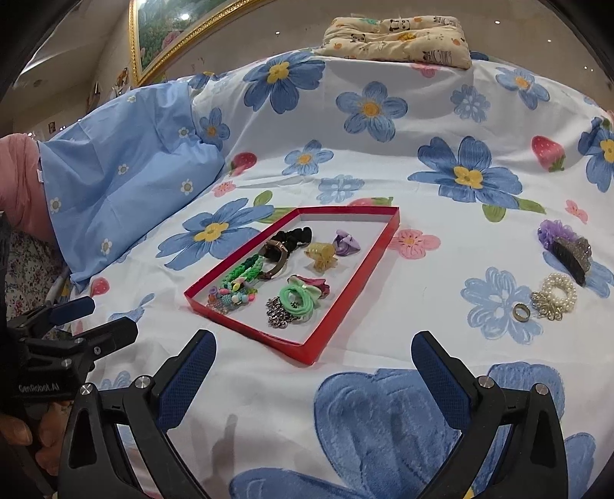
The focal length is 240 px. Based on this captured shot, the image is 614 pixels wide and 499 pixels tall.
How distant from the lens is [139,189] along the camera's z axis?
554mm

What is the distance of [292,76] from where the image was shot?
0.513 m

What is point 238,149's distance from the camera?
0.713 meters

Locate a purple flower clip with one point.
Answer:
(553, 232)

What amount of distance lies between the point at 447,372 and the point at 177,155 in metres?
0.908

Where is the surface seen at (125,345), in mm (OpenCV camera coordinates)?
(-122, 54, 112)

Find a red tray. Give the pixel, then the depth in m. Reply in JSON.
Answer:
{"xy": [245, 326], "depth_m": 0.210}

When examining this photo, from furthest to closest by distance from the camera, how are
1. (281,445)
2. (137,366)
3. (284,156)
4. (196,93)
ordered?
(196,93)
(284,156)
(137,366)
(281,445)

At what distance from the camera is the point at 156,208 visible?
579 millimetres

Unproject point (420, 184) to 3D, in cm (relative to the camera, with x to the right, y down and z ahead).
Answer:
(23.1, -16.8, 44.8)

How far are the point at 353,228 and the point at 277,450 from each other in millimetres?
345

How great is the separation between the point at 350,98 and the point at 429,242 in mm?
449

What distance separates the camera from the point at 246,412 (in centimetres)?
14.3

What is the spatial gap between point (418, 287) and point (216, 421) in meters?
0.238

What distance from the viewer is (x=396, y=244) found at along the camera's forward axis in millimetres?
325

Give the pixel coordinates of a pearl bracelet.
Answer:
[558,291]

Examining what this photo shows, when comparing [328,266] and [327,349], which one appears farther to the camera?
[328,266]

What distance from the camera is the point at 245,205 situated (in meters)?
0.560

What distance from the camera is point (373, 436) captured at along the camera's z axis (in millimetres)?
121

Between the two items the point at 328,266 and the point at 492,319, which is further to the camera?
the point at 328,266

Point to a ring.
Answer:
(521, 311)
